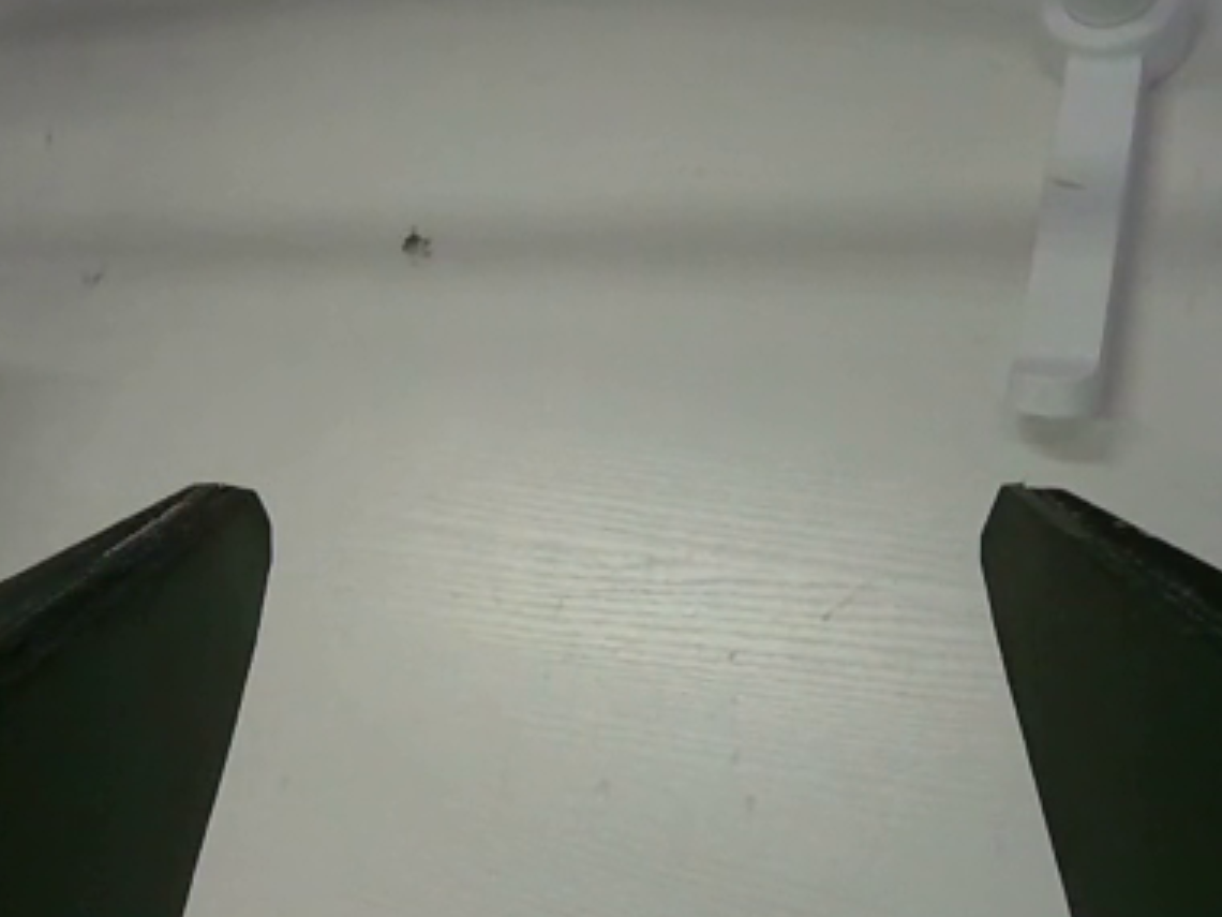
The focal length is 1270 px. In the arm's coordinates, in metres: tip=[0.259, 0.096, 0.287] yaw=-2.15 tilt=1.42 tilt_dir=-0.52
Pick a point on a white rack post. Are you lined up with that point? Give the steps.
White rack post: at (1120, 20)
Spot straight below the gripper: (957, 888)
Error right in the picture ~ 0.107 m
Error up in the picture ~ 0.304 m
Picture right, in the arm's axes = (cos(yaw), sin(yaw)) = (cos(-2.15), sin(-2.15)) = (-0.547, -0.837)
Picture up, in the arm's axes = (-sin(yaw), cos(yaw)) = (0.837, -0.547)
Move = error right * picture right + error up * picture up = 0.107 * (-0.547, -0.837) + 0.304 * (0.837, -0.547) = (0.196, -0.256) m
Goal = tip + move = (0.259, 0.096) + (0.196, -0.256) = (0.455, -0.160) m
Length of the move = sqrt(0.196**2 + (-0.256)**2) = 0.322 m
Lined up (within 0.02 m)? 0.322 >= 0.02, so no
